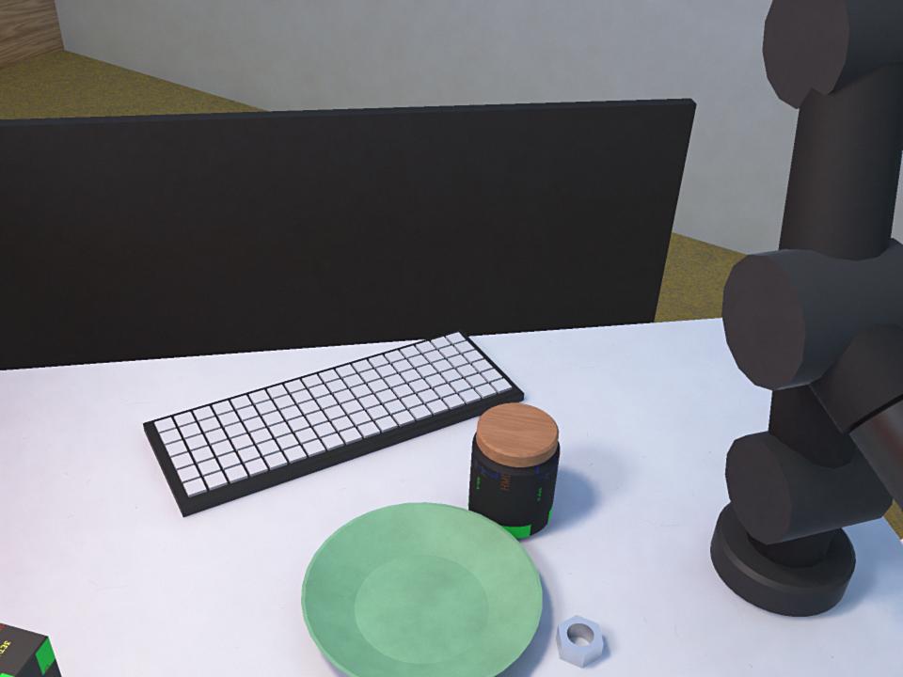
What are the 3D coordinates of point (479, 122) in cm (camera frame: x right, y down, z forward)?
(3.5, -26.9, 115.8)

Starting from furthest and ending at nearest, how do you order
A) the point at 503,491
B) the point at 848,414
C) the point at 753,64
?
the point at 753,64
the point at 503,491
the point at 848,414

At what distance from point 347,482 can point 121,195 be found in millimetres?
509

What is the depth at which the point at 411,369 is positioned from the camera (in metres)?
0.98

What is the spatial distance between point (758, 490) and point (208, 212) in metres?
0.75

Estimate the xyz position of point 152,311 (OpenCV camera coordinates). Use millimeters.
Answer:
(-395, -35, 1230)

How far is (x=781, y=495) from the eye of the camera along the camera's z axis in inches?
27.43

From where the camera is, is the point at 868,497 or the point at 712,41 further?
the point at 712,41

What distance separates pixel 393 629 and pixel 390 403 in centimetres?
26.3

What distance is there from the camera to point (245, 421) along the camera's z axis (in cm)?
90.2

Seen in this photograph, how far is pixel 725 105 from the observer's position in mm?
2861

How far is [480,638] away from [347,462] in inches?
9.23

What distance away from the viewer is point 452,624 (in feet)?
2.40

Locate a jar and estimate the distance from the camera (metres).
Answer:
(514,467), 0.764 metres

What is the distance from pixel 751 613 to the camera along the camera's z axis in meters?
0.76

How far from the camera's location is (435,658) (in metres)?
0.71

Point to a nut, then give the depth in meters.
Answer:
(581,631), 0.727 meters

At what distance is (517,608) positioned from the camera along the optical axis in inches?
28.85

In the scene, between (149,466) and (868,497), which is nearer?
(868,497)
